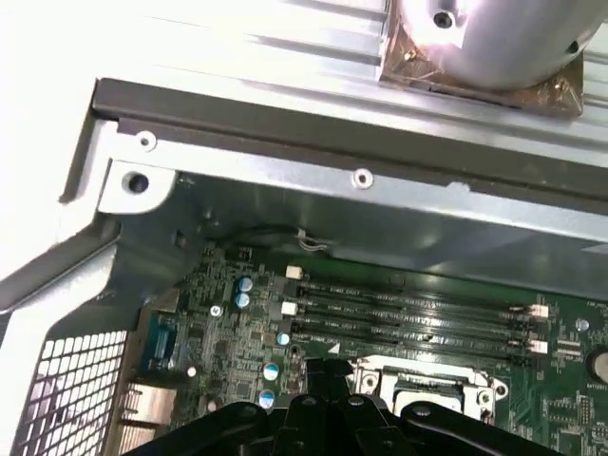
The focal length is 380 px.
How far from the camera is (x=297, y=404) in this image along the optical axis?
0.113 meters

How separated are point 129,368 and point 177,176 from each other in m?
0.142

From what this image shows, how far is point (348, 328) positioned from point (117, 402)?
0.127 metres

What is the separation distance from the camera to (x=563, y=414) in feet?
0.740

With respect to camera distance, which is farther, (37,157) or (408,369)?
(408,369)

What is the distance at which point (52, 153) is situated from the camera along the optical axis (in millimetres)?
83

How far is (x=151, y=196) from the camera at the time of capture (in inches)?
3.32

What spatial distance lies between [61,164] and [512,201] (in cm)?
10.3

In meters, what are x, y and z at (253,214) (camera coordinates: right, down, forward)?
(-0.021, -0.008, 0.164)

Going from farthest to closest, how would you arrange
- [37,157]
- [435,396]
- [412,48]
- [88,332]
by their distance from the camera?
[412,48], [435,396], [88,332], [37,157]

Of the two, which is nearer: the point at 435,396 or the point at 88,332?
the point at 88,332

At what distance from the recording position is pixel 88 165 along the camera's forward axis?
0.086m

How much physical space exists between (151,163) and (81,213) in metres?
0.019

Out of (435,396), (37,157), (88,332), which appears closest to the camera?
(37,157)

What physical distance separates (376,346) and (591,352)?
13.7 centimetres

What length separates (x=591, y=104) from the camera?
0.962 feet

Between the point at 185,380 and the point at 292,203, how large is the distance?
12.7 centimetres

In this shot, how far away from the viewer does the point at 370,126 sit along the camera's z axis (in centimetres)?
8.7

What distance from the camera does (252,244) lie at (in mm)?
230

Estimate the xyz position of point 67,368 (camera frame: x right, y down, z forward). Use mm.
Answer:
(-83, 48, 133)

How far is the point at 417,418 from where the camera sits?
0.346ft

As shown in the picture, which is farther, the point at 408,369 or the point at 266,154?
the point at 408,369

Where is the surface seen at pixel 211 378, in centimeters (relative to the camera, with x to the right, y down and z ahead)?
(-5.2, 8.4, 21.5)
